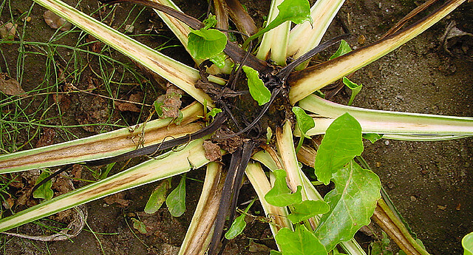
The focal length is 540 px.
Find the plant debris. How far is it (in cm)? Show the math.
Position in the image: (56, 21)
Edges: (43, 14), (70, 28)
Size in pixels = sqrt((70 - 43)**2 + (28 - 14)**2) = 30 px
Physical size ~ 3.7 cm
Distance = focal length * physical size / size in pixels = 540 * 3.7 / 30 = 66.6 cm
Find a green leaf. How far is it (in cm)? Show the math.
Position in the image: (348, 204)
Edges: (327, 249), (366, 170)
Size in pixels = sqrt((366 - 327)**2 + (249 - 170)**2) = 88 px
Physical size ~ 8.2 cm
Distance = focal length * physical size / size in pixels = 540 * 8.2 / 88 = 50.3 cm
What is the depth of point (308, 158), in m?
0.590
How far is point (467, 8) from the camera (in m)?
0.647
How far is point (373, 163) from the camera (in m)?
0.675
